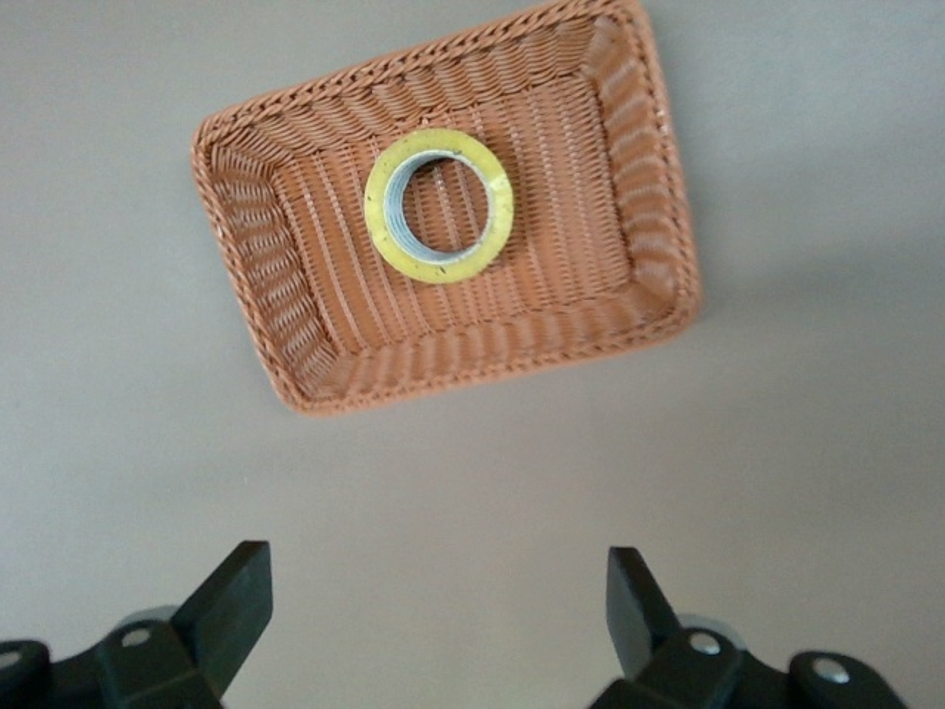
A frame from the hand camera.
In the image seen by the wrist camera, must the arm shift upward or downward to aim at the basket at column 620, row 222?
up
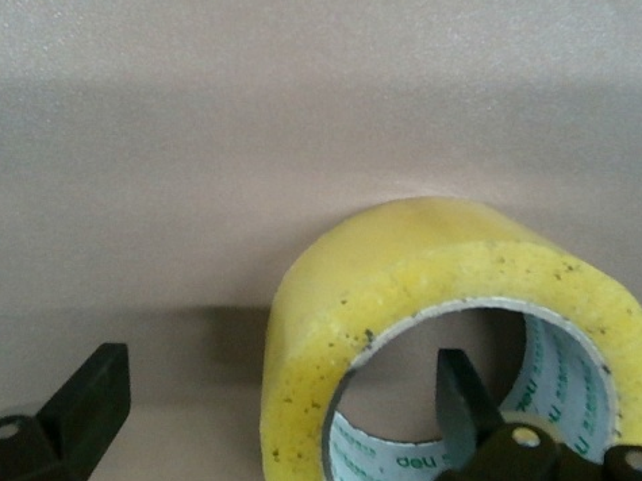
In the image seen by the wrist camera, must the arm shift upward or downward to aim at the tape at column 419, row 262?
up
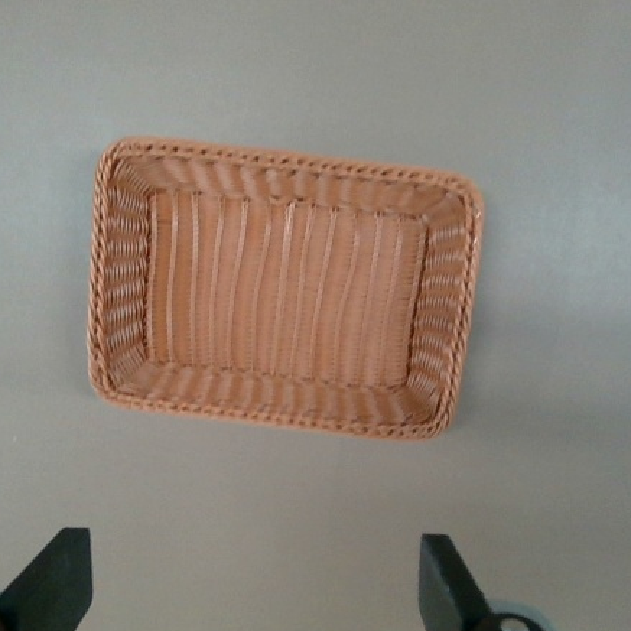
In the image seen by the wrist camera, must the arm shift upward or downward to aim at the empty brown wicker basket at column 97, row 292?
up
